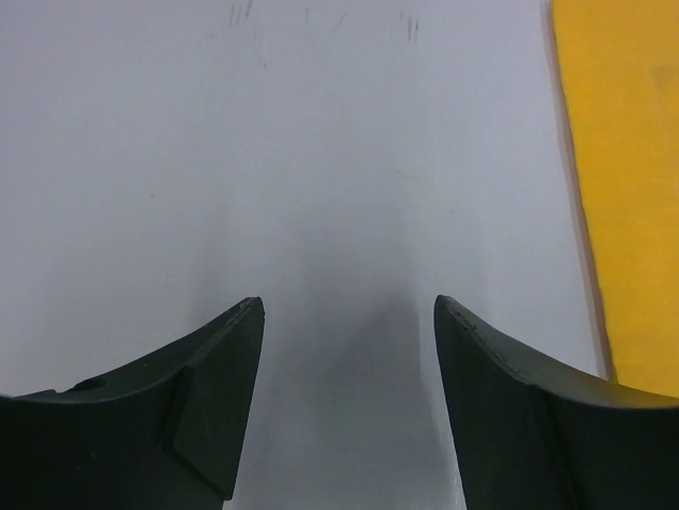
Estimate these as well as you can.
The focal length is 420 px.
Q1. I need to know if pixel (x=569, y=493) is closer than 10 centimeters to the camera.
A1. yes

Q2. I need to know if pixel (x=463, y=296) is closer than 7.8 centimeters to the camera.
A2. no

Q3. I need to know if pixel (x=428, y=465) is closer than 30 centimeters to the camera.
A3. yes

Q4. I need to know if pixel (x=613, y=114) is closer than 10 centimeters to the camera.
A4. no

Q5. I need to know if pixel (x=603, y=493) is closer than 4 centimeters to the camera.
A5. no

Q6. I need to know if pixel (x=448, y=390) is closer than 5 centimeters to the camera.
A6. no

